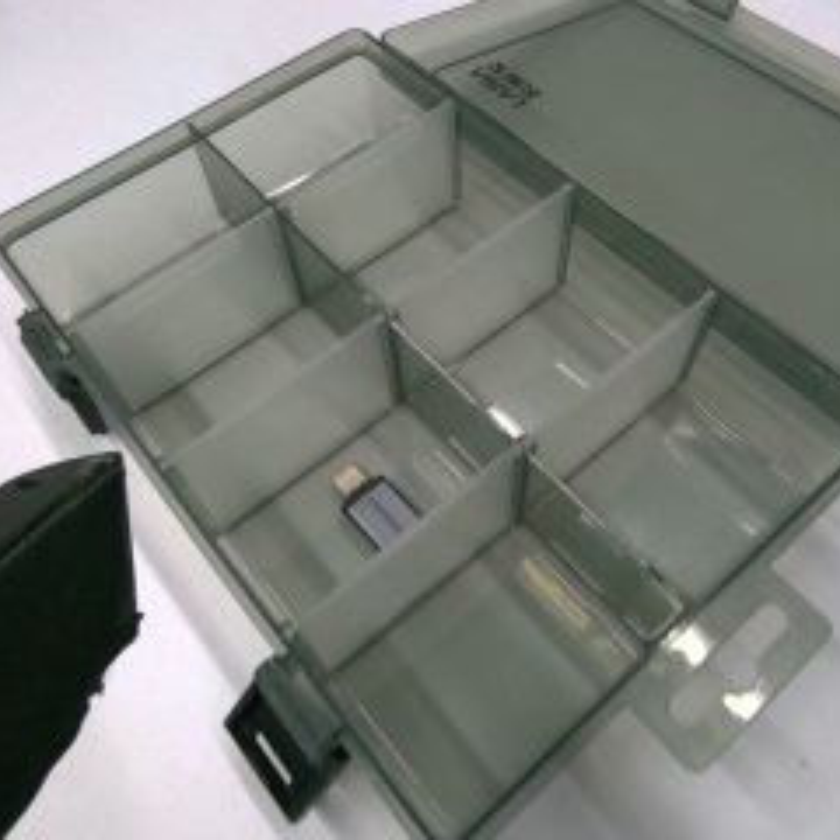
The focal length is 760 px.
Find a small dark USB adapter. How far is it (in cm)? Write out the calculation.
Location: (379, 509)
Edges: (351, 521), (393, 484)
Size in pixels = √((393 - 351)² + (521 - 484)²) = 56 px
Physical size ≈ 1.5 cm
Depth = focal length · physical size / size in pixels = 760 · 1.5 / 56 = 20.4 cm
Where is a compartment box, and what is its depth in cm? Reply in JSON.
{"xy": [271, 285], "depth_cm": 22.2}
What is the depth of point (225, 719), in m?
0.180
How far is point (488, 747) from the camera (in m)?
0.173
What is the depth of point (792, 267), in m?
0.231
